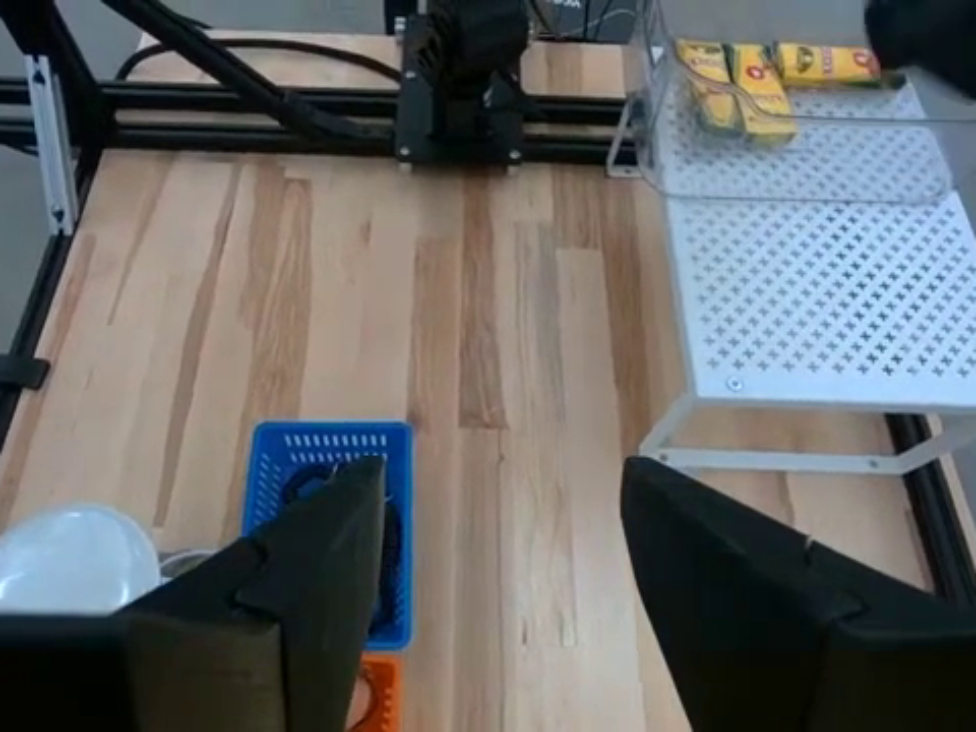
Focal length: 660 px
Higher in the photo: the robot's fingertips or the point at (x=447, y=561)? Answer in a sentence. The robot's fingertips are higher in the photo.
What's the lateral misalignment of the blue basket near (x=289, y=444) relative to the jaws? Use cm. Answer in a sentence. Lining my fingers up with the blue basket near (x=289, y=444) takes a sideways move of 12.6 centimetres to the left.
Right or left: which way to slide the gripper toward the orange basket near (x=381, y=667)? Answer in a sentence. The orange basket near (x=381, y=667) is positioned to the gripper's left.
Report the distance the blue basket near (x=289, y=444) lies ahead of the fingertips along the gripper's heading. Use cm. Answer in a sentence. The along-axis distance from the fingertips to the blue basket near (x=289, y=444) works out to 34.6 centimetres.
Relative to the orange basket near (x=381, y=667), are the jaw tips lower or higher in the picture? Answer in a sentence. The jaw tips are higher in the picture.
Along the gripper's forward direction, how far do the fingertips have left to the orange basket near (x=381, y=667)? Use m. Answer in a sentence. Counting only the direction the gripper points, the orange basket near (x=381, y=667) is ahead of the jaw tips by 0.228 metres.
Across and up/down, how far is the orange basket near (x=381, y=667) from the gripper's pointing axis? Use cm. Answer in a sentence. The in-plane displacement from the gripper axis to the orange basket near (x=381, y=667) amounts to 5.1 centimetres to the left and 26.6 centimetres down.
